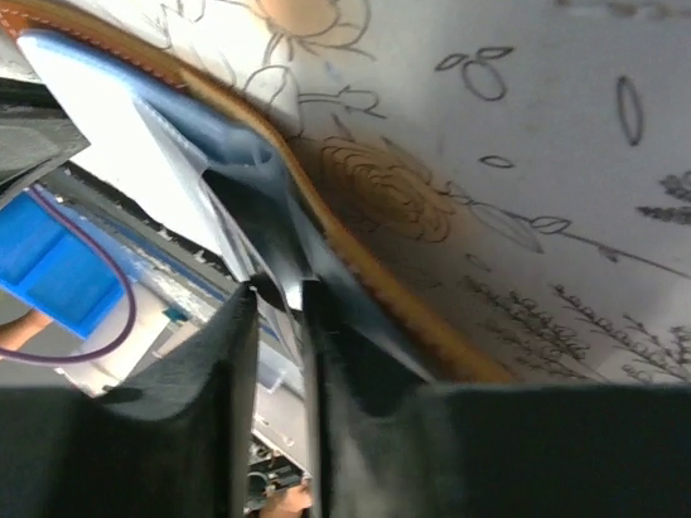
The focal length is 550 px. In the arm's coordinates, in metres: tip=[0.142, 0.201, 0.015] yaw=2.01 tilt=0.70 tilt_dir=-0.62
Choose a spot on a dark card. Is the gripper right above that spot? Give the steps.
Dark card: pixel (254, 197)
Where the gripper would land: (279, 288)
Gap right in the image ≈ -0.010 m
Gap up in the image ≈ 0.038 m
Image right, in the arm's axes = (cos(yaw), sin(yaw)) = (cos(2.01), sin(2.01)) = (-0.425, 0.905)
Image up, in the arm's axes = (-sin(yaw), cos(yaw)) = (-0.905, -0.425)
Move = gap right * image right + gap up * image up = -0.010 * (-0.425, 0.905) + 0.038 * (-0.905, -0.425) = (-0.030, -0.025) m
Goal = tip + move = (0.142, 0.201) + (-0.030, -0.025) = (0.112, 0.176) m
Distance to move = sqrt((-0.030)^2 + (-0.025)^2) = 0.039 m
Lined up (within 0.02 m)? 0.039 >= 0.02, so no
